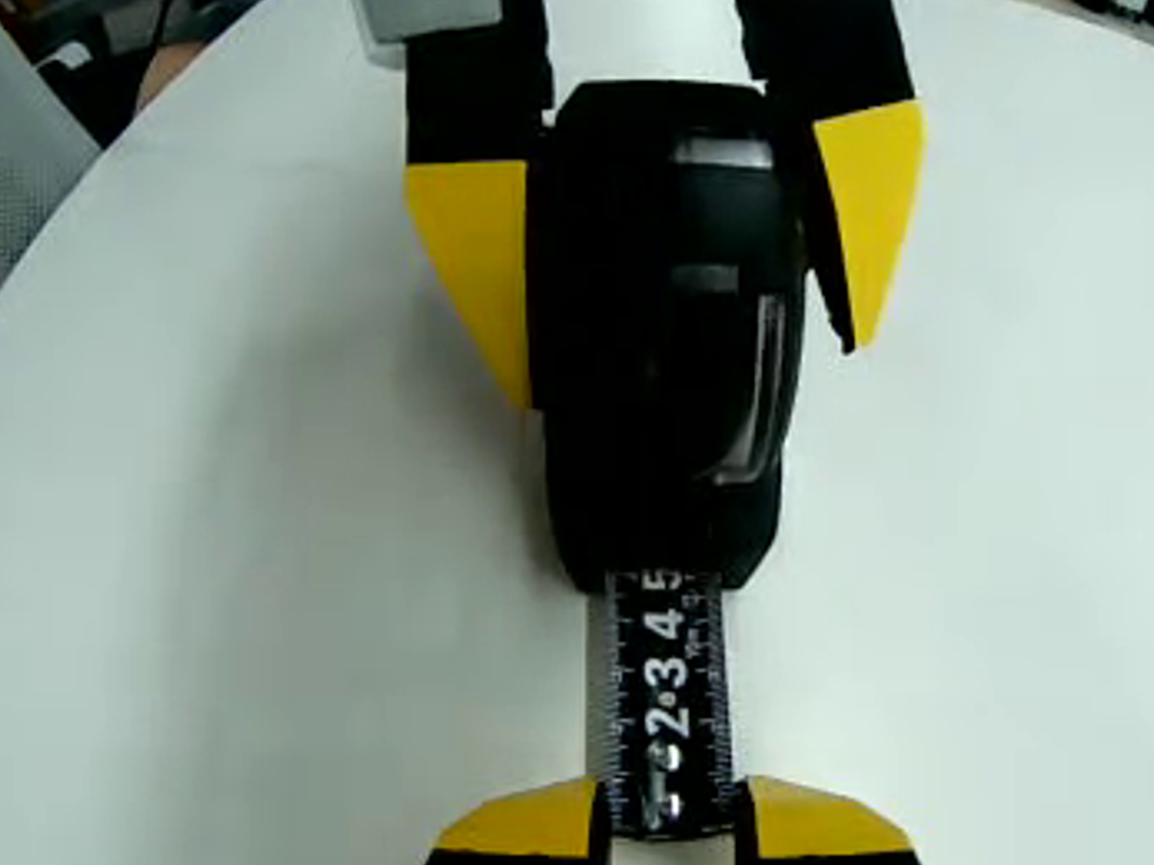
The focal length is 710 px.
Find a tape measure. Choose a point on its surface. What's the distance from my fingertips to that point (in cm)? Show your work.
Where the fingertips would meet: at (701, 773), depth ≈ 12.5 cm
Tape measure: at (663, 743), depth ≈ 12.0 cm
Forward = object depth - fingertip depth = 12.0 - 12.5 = -0.5 cm
Right of the fingertips ≈ -0.7 cm
Down from the fingertips ≈ -0.9 cm
Total distance = √(forward² + right² + down²) = √((-0.5)² + (-0.7)² + (-0.9)²) = 1.2 cm
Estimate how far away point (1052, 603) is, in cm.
15.5
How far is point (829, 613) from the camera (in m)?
0.15
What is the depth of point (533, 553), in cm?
15.4
